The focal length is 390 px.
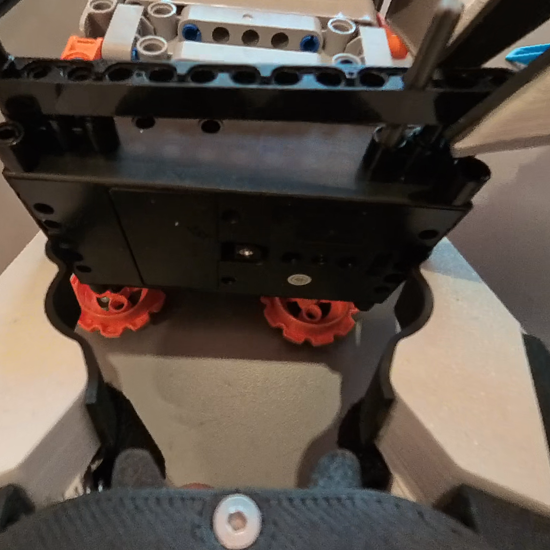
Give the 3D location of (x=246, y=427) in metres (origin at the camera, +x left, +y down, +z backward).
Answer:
(0.013, 0.060, -0.157)

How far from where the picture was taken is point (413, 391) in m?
0.07

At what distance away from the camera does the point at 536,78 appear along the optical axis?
0.07 meters

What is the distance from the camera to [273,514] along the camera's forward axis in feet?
0.17

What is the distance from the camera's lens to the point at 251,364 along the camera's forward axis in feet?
0.54

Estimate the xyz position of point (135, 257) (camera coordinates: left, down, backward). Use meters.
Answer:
(0.041, -0.005, -0.110)

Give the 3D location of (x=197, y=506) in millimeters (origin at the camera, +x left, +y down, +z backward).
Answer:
(11, 30, -52)

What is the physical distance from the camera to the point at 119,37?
88 mm

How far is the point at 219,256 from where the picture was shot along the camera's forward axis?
0.359ft

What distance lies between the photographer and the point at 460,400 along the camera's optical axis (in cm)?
7.3

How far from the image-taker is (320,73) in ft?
0.24

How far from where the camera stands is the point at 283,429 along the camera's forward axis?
6.22 inches
